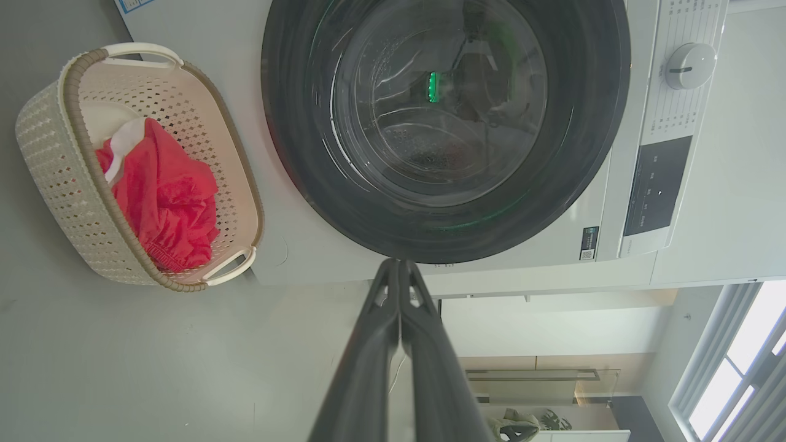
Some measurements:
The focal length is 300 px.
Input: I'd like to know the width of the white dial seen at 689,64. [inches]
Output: 2.1 inches
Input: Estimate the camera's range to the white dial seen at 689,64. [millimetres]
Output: 318 millimetres
